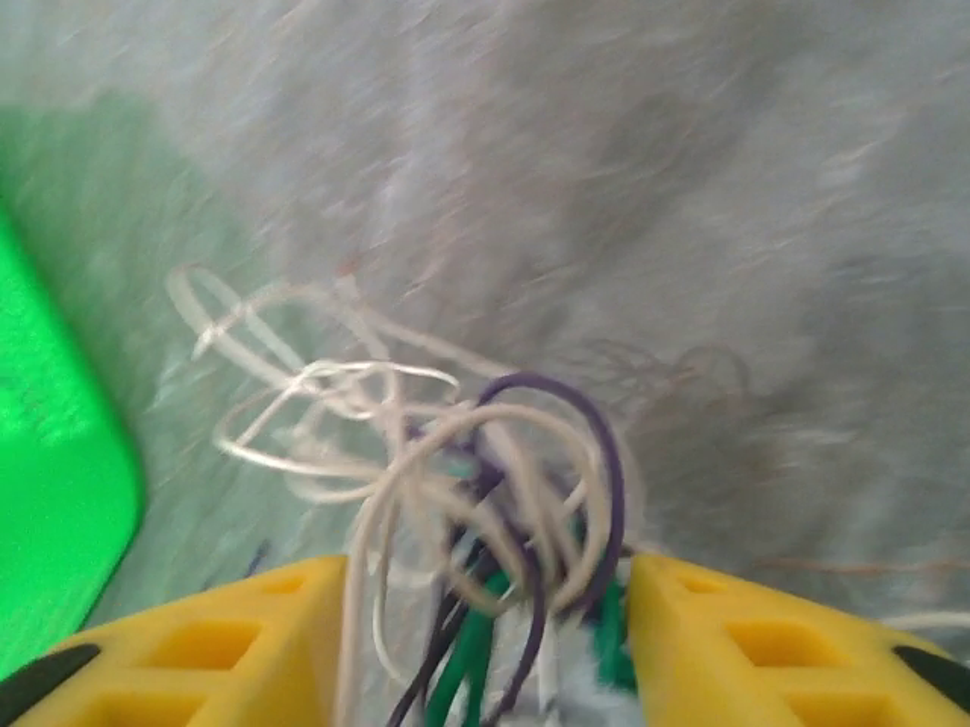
Looking at the gripper, is the green basket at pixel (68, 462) off to its left or its right?
left
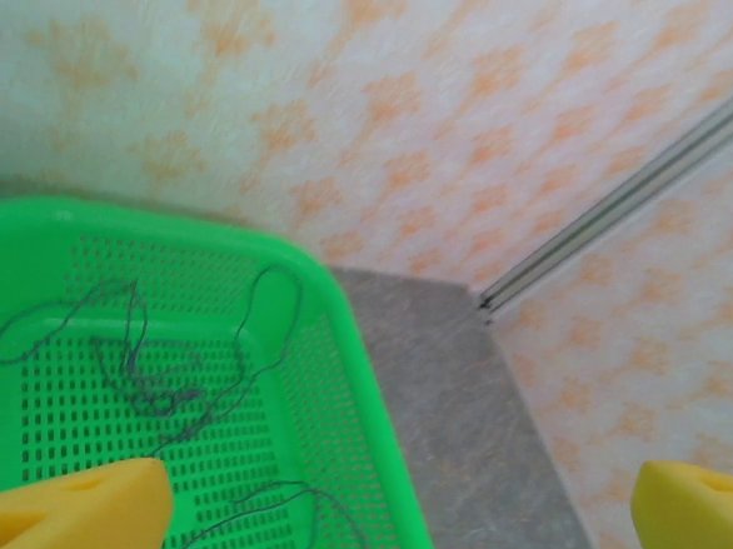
Looking at the gripper, is the green basket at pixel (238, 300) off to its left or its right?
left
